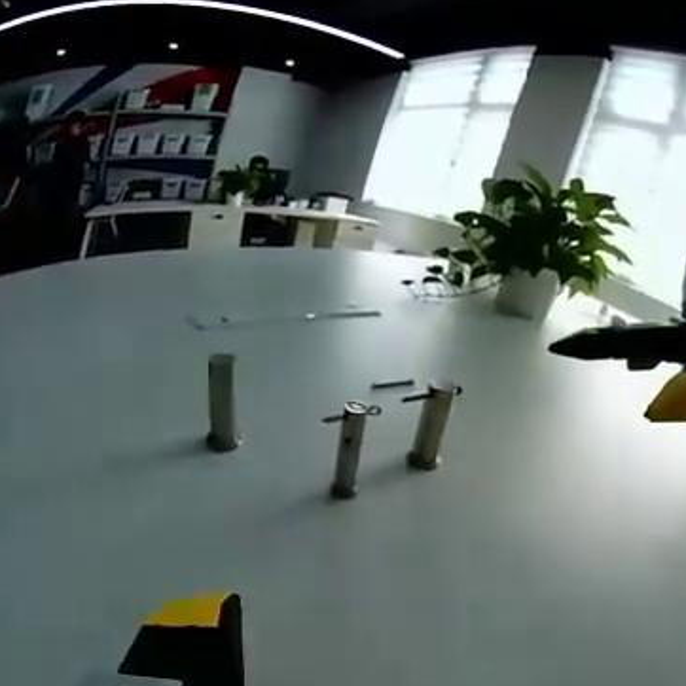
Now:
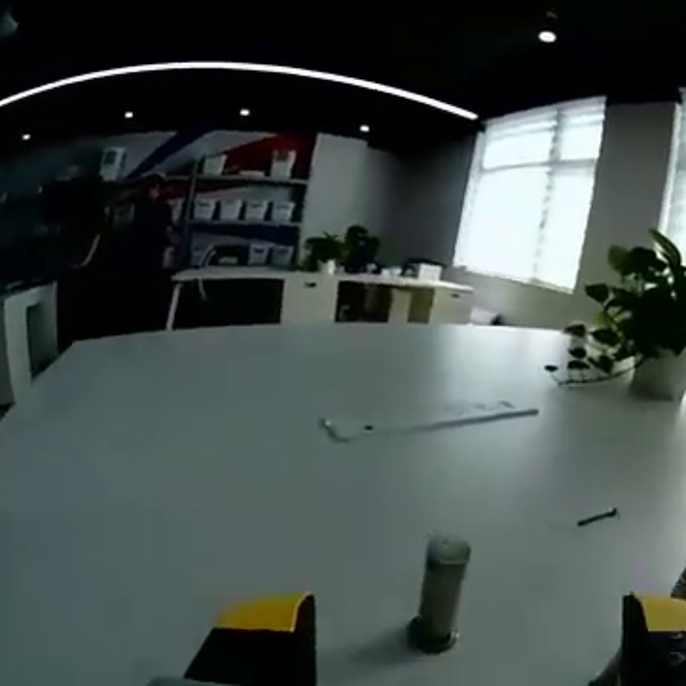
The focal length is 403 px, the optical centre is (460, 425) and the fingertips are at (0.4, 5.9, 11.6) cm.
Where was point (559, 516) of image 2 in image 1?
[361, 380]
